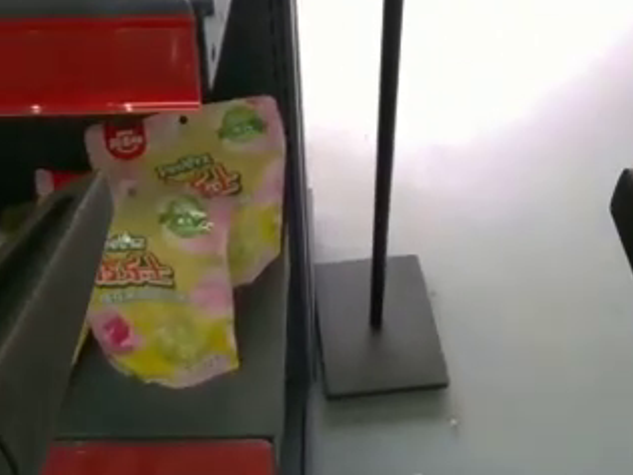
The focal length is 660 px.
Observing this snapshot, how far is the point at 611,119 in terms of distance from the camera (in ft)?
5.412

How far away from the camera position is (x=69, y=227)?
0.346ft

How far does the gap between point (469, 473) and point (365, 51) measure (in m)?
1.119

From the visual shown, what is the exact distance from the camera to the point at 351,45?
1786 mm

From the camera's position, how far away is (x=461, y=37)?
181.2 centimetres

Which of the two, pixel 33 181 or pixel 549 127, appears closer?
pixel 33 181

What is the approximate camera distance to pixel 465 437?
3.769 feet

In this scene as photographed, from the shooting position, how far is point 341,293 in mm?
1240

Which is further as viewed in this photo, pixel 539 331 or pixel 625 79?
pixel 625 79

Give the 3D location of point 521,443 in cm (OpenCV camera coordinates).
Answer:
(35.5, 35.5, 115.0)

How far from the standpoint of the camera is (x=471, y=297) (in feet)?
4.324

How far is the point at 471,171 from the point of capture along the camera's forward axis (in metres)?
1.517

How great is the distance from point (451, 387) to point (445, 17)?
1.127 metres

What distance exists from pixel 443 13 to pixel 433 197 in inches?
27.37

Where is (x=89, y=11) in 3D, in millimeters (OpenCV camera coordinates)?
(-94, -94, 269)

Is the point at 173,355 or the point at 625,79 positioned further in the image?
the point at 625,79

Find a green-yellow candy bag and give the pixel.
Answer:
[181,245]

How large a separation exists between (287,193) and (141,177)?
206 millimetres
